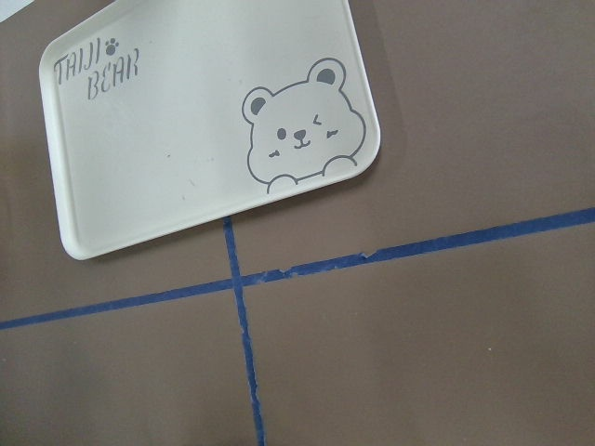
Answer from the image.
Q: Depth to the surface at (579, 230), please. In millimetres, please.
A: about 297 mm
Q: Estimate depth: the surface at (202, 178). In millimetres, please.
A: about 428 mm
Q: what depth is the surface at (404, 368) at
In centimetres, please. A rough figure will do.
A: about 34 cm
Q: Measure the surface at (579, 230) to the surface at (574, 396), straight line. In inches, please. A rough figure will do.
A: about 4 in
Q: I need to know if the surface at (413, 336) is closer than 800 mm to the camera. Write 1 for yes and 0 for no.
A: 1
